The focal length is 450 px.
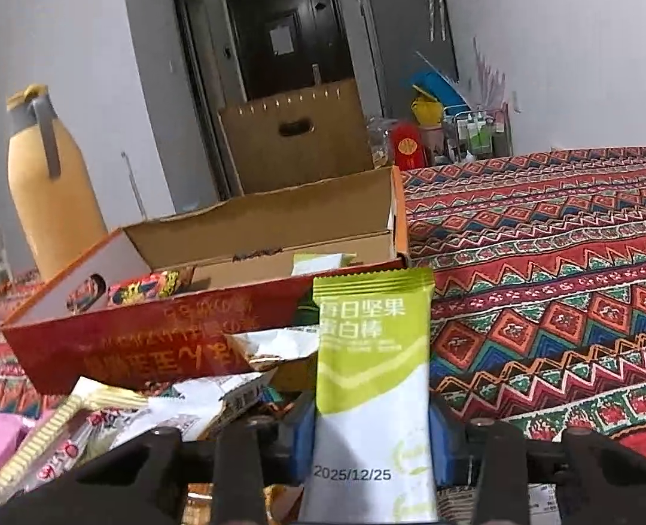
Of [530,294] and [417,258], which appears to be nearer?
[530,294]

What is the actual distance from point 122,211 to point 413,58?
2222mm

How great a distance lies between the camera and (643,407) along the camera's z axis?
171mm

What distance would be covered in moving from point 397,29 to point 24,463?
10.028 ft

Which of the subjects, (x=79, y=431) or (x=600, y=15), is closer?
(x=79, y=431)

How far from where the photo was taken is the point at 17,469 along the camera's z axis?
193mm

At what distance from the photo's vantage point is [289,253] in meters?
0.472

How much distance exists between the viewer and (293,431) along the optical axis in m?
0.103

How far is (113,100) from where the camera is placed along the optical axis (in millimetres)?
2561

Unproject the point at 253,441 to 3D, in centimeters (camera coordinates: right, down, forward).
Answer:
(-1.5, 3.7, 8.7)

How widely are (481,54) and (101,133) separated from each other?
2.383 m

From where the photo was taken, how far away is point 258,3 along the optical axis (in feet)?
13.708

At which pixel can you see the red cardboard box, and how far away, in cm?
(161, 349), 27.2 cm

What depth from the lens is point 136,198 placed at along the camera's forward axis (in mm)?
2834

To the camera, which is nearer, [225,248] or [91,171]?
[225,248]

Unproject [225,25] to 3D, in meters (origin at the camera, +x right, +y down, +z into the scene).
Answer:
(-1.111, -2.567, 4.271)

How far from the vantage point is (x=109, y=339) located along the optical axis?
0.274 metres

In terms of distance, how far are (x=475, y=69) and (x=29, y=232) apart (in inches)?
91.26
